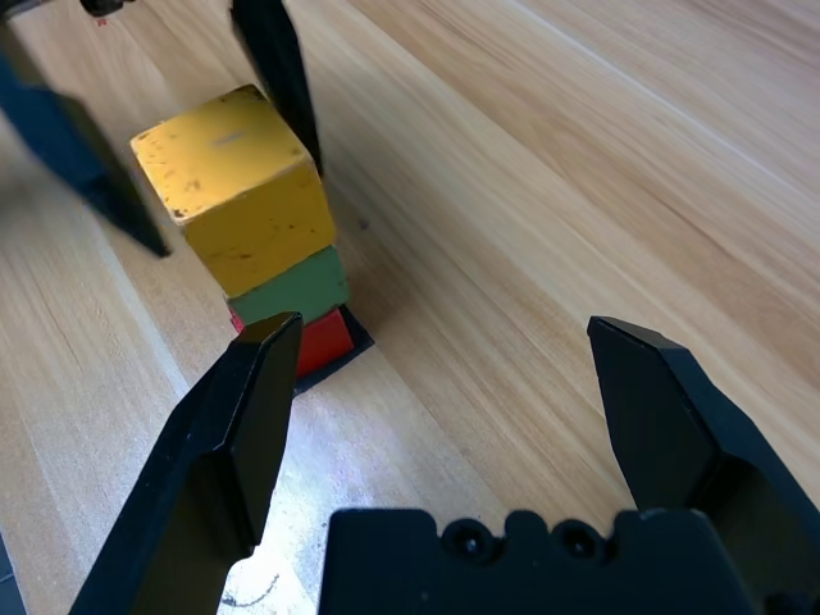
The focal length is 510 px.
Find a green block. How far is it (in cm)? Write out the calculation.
Location: (311, 287)
Opposite edges: (245, 324), (342, 271)
Size in the image = sqrt((342 - 245)**2 + (324 - 271)**2) = 111 px
Real size ~ 3.9 cm
Depth = focal length * real size / size in the image = 510 * 3.9 / 111 = 17.9 cm
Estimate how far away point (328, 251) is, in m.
0.173
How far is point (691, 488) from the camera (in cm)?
8.4
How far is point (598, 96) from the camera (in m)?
0.307
